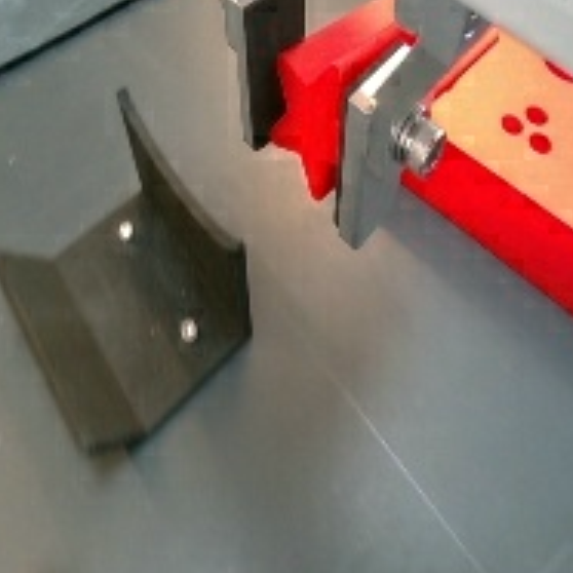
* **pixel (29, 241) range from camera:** 33.4 cm
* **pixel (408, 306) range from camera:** 31.6 cm
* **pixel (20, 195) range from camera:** 35.1 cm
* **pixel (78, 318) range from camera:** 29.8 cm
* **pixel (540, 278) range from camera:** 31.6 cm
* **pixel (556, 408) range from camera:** 28.7 cm
